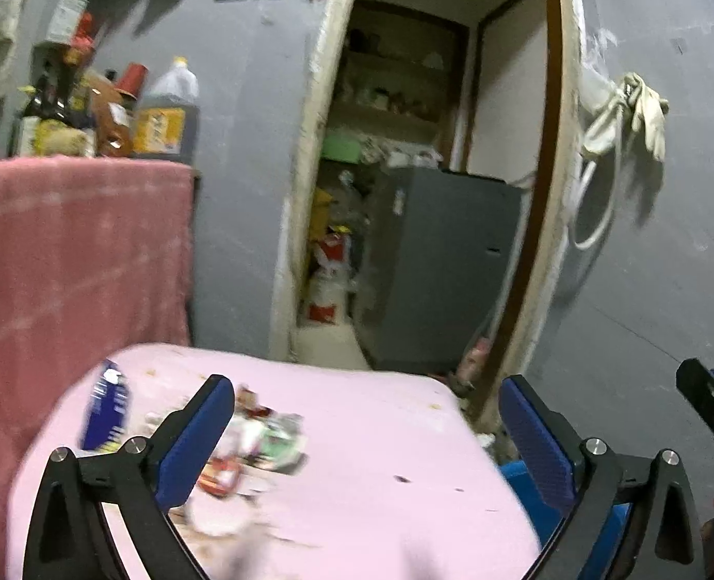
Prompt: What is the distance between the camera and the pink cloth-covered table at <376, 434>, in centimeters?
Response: Roughly 29.6 centimeters

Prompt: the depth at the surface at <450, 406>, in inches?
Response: Roughly 14.0 inches

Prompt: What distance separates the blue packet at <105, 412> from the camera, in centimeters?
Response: Roughly 21.1 centimeters

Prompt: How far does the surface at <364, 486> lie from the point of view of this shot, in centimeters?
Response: Roughly 22.9 centimeters

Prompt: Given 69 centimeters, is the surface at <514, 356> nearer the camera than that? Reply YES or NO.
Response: NO

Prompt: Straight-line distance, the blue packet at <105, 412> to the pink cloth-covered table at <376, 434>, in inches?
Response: Roughly 10.7 inches

